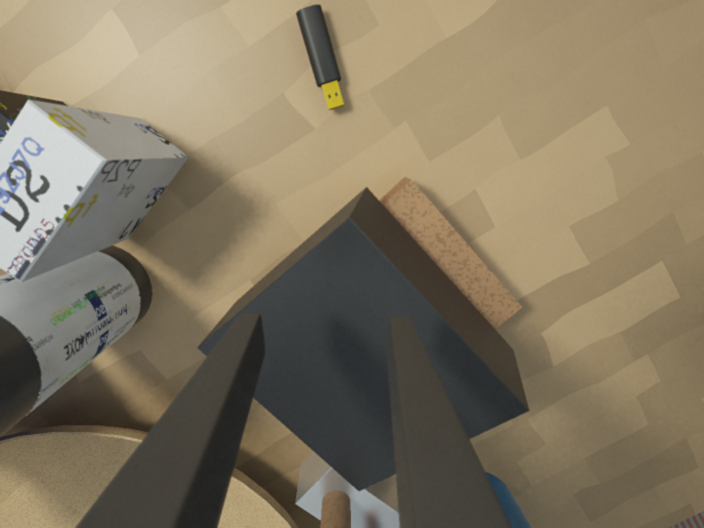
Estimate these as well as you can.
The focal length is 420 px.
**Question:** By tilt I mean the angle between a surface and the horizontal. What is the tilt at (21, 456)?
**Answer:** approximately 22 deg

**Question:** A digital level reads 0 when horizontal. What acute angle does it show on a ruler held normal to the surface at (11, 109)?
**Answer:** approximately 0 deg

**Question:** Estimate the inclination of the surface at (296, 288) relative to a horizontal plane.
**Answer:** approximately 16 deg

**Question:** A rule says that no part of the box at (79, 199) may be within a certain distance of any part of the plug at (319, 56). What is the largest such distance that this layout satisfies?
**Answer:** approximately 7.7 centimeters

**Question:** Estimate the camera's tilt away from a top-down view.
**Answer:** approximately 15 deg

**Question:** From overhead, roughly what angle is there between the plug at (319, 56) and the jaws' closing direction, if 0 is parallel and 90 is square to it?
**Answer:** approximately 73 deg

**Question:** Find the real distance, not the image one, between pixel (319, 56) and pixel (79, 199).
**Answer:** approximately 12.4 centimeters

